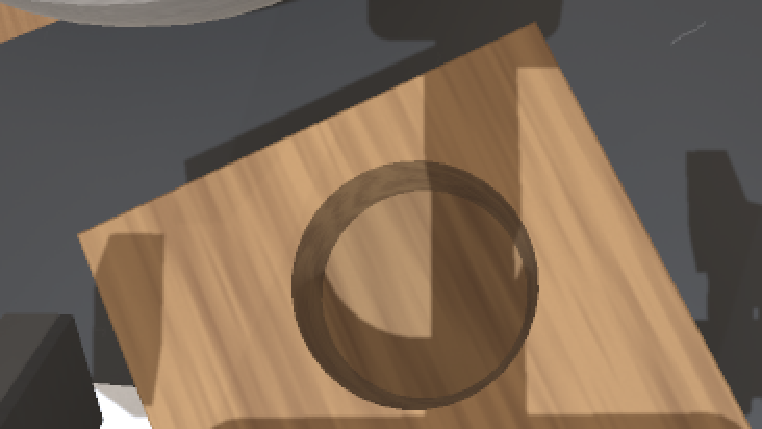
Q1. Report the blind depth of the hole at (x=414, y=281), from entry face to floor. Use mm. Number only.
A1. 29

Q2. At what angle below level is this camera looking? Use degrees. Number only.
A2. 80

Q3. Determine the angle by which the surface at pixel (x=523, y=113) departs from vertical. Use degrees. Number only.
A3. 90

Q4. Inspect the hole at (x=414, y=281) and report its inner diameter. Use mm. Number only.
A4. 41

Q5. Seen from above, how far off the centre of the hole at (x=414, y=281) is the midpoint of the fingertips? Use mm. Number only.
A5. 15

